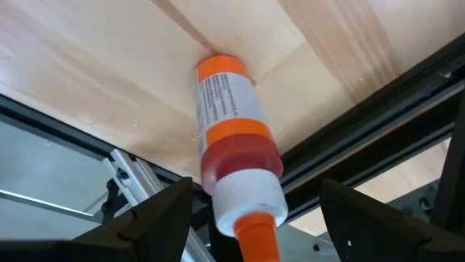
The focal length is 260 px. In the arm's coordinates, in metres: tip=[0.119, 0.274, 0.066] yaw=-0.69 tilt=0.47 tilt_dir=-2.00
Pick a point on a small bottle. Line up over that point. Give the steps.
Small bottle: at (241, 160)
Spot straight below the gripper: (258, 188)
Error right in the picture ≈ -0.007 m
Error up in the picture ≈ 0.013 m
Picture right, in the arm's axes = (cos(yaw), sin(yaw)) = (cos(-0.69), sin(-0.69)) = (0.771, -0.637)
Picture up, in the arm's axes = (-sin(yaw), cos(yaw)) = (0.637, 0.771)
Move = error right × picture right + error up × picture up = -0.007 × (0.771, -0.637) + 0.013 × (0.637, 0.771) = (0.003, 0.014) m
Target = tip + move = (0.119, 0.274) + (0.003, 0.014) = (0.122, 0.288) m
Distance to move = √(0.003² + 0.014²) = 0.014 m
Lined up already (within 0.02 m)? 0.014 < 0.02, so yes
